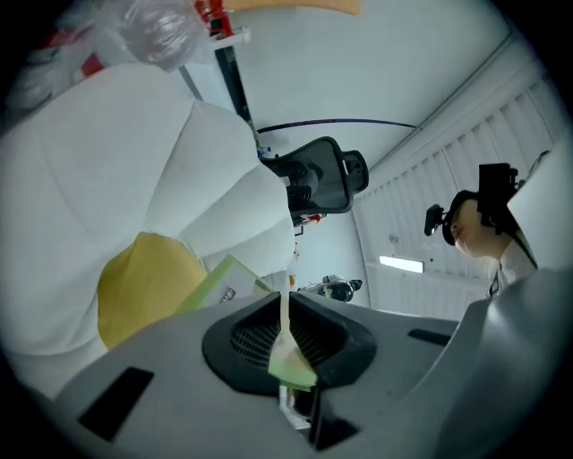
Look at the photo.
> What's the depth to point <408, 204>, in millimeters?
1883 mm, roughly.
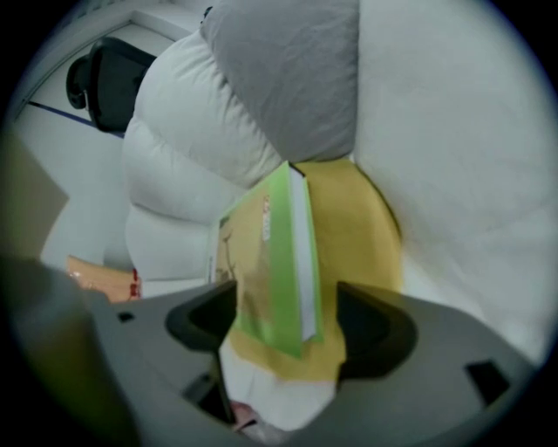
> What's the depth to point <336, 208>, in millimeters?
125 mm, roughly.
